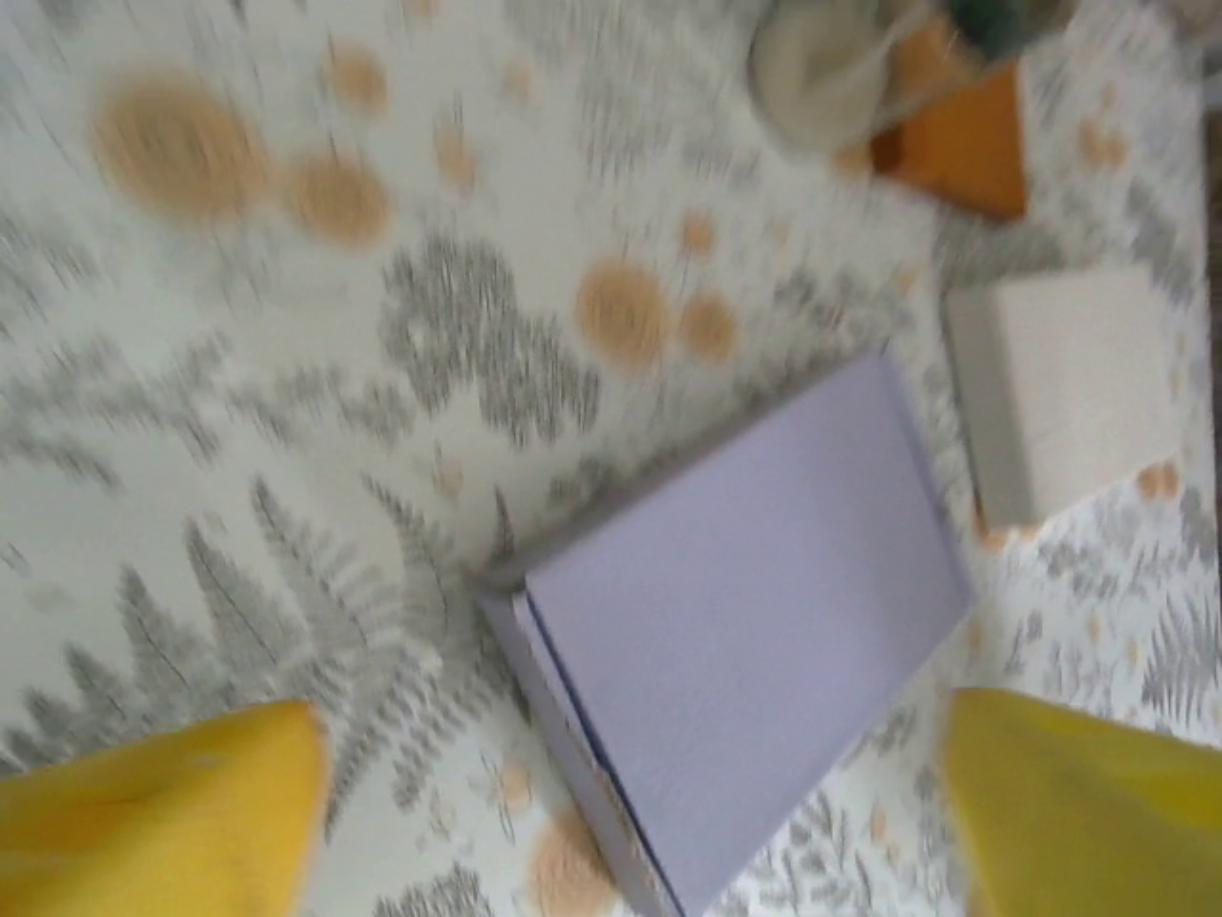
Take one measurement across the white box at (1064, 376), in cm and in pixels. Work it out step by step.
Actual span ≈ 12.5 cm
Endpoints: (1048, 276), (1085, 497)
Apparent span = sqrt((1085 - 1048)^2 + (497 - 276)^2) = 224 px
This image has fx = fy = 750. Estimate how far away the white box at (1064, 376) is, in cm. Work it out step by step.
Depth = focal length * actual span / apparent span = 750 * 12.5 / 224 = 41.9 cm
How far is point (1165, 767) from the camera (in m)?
0.070
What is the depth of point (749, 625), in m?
0.260
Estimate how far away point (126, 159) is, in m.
0.192
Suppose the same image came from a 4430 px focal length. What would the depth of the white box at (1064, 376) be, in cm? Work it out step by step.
Depth = focal length * actual span / apparent span = 4430 * 12.5 / 224 = 247.2 cm
